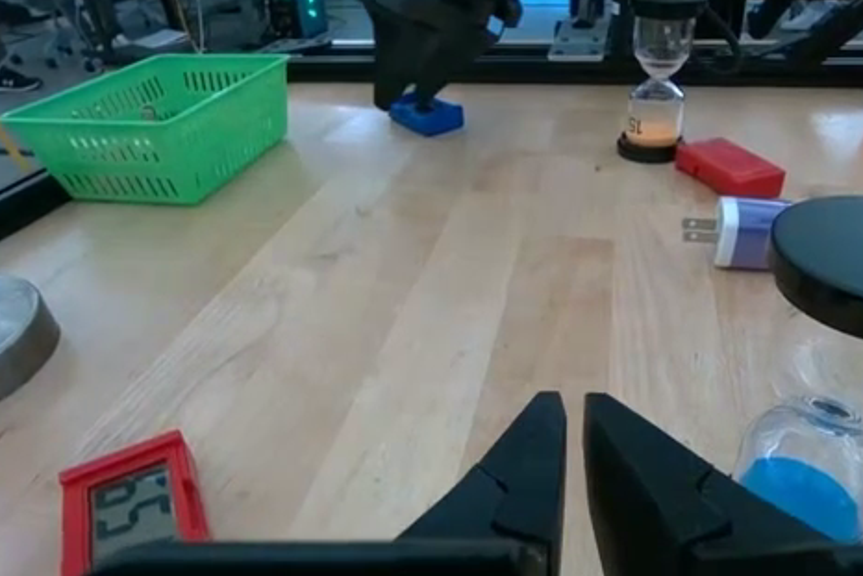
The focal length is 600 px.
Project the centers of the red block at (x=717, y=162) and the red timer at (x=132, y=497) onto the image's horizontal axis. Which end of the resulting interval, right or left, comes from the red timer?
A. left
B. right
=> A. left
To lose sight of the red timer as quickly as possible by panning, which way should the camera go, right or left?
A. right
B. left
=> A. right
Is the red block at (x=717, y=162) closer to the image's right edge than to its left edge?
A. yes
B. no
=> A. yes
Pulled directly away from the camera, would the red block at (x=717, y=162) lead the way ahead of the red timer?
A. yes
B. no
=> A. yes
